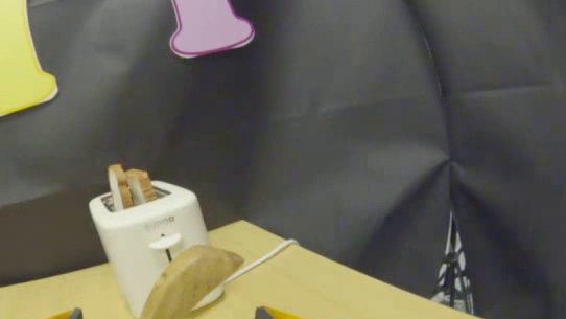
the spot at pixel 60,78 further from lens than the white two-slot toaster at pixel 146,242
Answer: Yes.
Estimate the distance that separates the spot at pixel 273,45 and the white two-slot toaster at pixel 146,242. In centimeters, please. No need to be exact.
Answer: 47
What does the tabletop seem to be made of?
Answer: Light-coloured wood
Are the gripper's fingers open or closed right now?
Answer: They look open
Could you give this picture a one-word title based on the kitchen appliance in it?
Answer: Toaster
